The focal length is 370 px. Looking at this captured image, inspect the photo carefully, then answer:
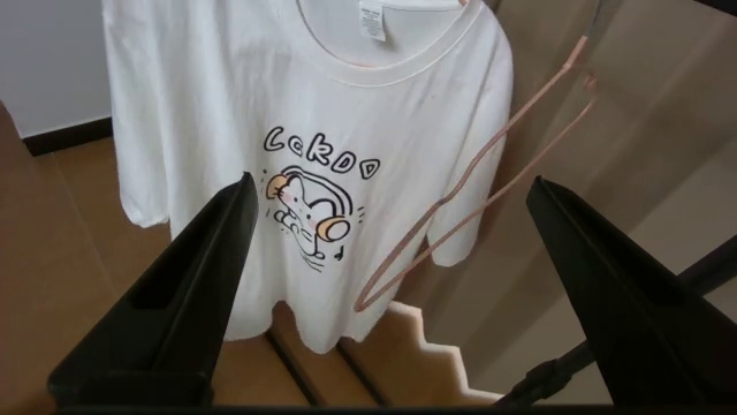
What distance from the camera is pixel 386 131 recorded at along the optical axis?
54.5cm

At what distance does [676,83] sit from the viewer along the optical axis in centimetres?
55.7

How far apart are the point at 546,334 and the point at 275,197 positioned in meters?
0.767

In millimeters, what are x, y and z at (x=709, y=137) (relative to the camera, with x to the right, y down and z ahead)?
(507, -106, 547)

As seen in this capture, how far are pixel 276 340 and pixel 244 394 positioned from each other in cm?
18.5

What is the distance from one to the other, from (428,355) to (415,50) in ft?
3.556

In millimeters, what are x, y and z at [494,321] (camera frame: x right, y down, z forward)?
(378, 336, 1116)

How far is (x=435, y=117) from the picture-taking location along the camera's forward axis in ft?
1.718

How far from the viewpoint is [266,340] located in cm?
122.6

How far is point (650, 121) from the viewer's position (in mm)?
605

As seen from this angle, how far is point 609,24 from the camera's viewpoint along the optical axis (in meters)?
0.565

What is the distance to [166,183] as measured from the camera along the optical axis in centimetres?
52.9

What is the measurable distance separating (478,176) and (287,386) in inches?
36.43

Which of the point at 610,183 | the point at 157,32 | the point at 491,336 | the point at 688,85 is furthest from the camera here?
the point at 491,336

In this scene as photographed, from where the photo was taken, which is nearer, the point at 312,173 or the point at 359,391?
the point at 312,173

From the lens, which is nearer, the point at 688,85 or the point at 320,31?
the point at 320,31

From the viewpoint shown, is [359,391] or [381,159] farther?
[359,391]

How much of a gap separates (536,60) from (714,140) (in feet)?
0.988

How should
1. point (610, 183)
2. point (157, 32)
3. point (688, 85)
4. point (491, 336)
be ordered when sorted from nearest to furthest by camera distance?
point (157, 32) < point (688, 85) < point (610, 183) < point (491, 336)

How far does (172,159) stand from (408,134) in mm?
329

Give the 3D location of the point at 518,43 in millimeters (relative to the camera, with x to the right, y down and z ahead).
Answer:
(276, -306, 682)

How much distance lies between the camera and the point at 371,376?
3.939 ft

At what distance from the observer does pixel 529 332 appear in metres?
0.972
